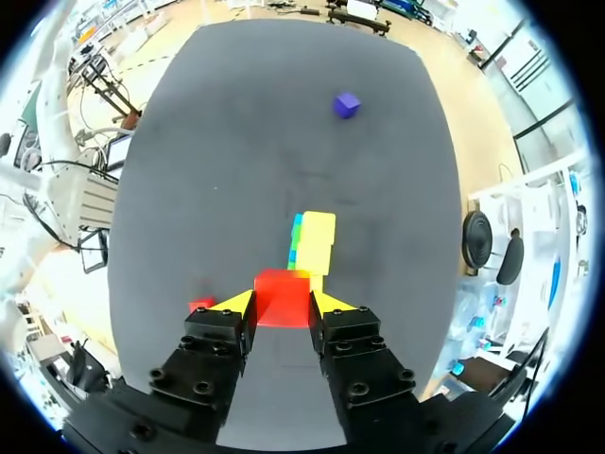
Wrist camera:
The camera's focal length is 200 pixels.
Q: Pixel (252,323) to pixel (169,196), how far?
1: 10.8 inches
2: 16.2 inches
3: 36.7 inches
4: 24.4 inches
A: 1: 10.8 inches
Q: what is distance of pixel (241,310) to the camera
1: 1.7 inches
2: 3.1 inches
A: 2: 3.1 inches
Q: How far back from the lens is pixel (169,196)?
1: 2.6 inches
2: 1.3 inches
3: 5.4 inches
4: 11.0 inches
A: 4: 11.0 inches
